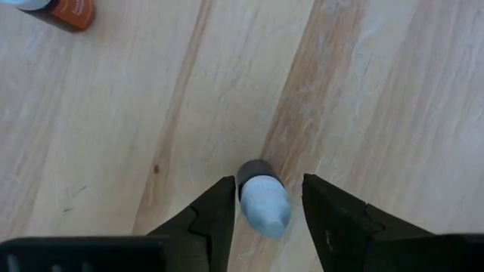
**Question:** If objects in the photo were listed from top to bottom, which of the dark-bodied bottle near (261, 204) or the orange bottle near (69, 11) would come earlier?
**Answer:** The orange bottle.

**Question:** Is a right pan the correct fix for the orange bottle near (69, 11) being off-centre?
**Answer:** No.

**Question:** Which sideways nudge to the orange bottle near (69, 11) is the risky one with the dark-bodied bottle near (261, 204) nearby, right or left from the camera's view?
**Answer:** Right.

